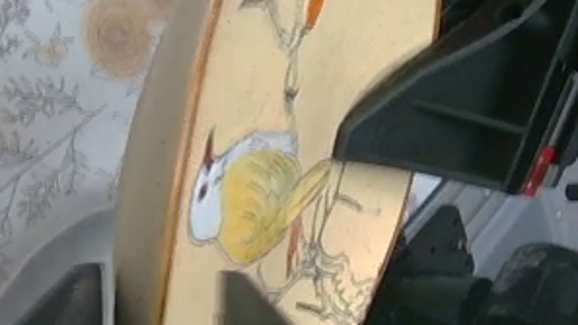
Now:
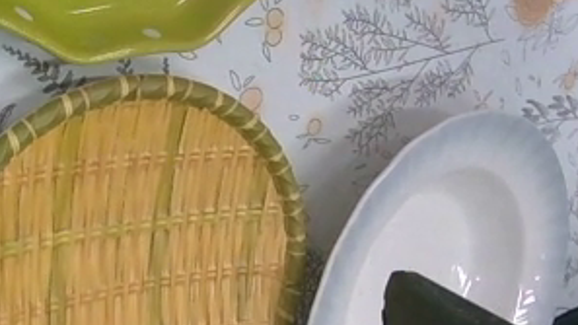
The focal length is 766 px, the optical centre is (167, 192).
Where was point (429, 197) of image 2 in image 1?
hidden
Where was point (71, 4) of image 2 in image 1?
out of view
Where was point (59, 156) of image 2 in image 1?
out of view
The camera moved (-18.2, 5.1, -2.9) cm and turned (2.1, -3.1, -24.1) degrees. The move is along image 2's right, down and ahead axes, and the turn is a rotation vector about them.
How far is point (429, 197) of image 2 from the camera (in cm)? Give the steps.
Match in image 1: hidden, so can't triangulate
Depth by eye ≈ 41.0 cm
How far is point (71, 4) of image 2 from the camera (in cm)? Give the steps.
Match in image 1: out of view, so can't triangulate
Depth by eye ≈ 26.7 cm
